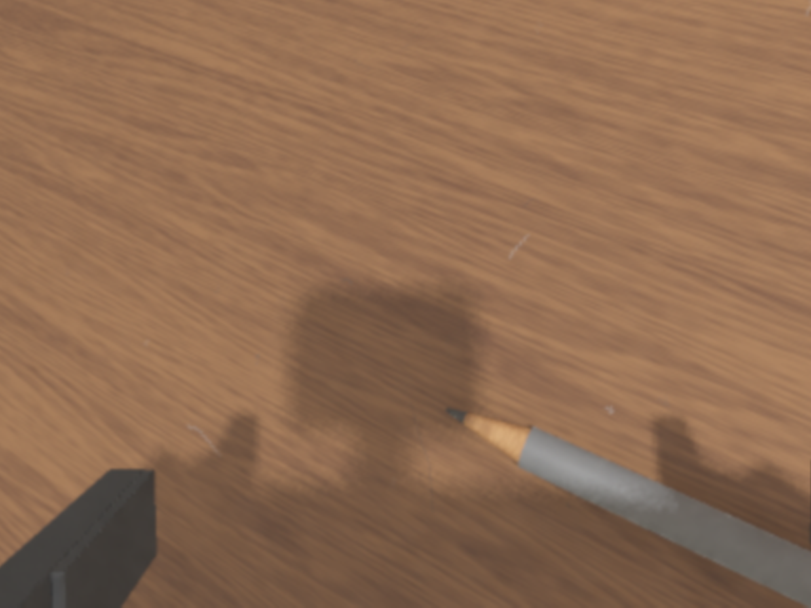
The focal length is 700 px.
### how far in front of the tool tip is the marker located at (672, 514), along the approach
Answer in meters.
0.066

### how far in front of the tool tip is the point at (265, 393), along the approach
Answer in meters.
0.125

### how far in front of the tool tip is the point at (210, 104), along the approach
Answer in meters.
0.181

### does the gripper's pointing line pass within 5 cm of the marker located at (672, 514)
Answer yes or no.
no

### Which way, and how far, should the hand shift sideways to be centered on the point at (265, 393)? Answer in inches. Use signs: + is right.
-2.5

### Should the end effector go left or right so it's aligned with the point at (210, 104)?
left

